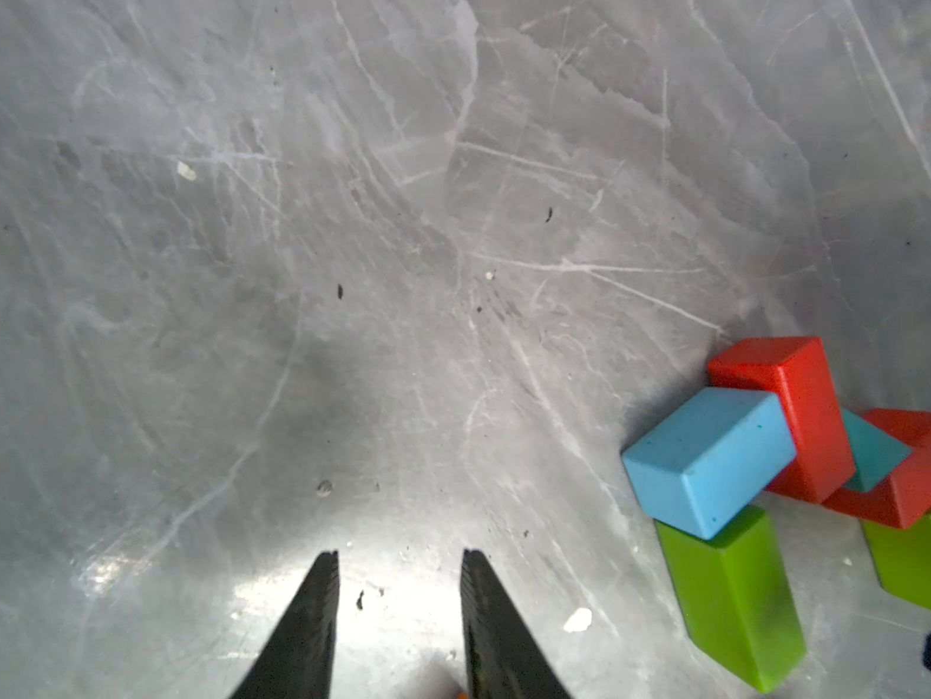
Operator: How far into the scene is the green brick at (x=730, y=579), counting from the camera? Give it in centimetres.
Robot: Roughly 15 centimetres.
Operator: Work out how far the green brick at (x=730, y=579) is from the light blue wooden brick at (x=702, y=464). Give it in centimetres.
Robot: ~4 centimetres
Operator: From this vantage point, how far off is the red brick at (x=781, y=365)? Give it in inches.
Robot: 6 inches from the camera.
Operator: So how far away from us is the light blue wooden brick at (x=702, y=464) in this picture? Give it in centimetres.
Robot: Its depth is about 15 centimetres.
